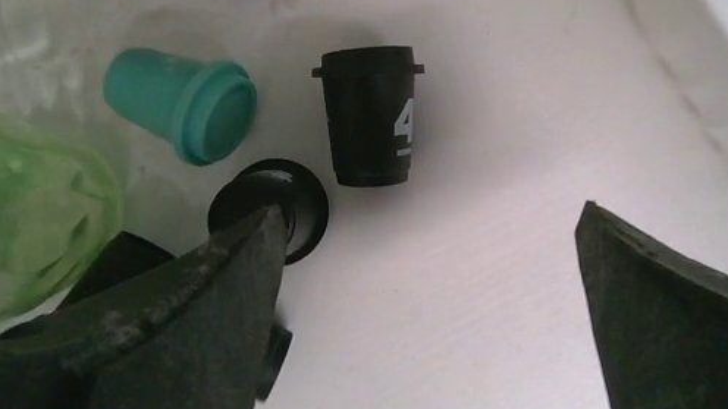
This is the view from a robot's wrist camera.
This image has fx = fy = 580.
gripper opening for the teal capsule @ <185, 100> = 1.1 inches
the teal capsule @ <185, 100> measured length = 1.9 inches
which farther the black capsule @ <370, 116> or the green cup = the black capsule
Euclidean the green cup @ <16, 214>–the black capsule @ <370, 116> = 3.8 inches
